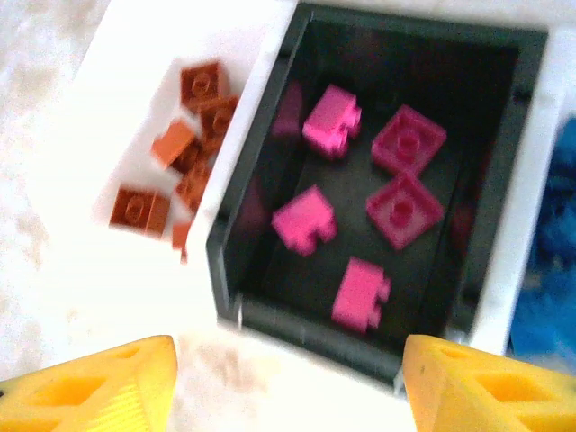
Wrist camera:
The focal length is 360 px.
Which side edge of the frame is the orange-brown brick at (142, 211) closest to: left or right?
Left.
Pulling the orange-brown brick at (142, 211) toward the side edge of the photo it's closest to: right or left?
Left.
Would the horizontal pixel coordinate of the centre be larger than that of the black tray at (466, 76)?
No.
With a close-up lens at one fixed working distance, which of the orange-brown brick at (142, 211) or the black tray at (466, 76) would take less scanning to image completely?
The orange-brown brick.
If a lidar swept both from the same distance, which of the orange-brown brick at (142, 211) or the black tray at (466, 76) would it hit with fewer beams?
The orange-brown brick.
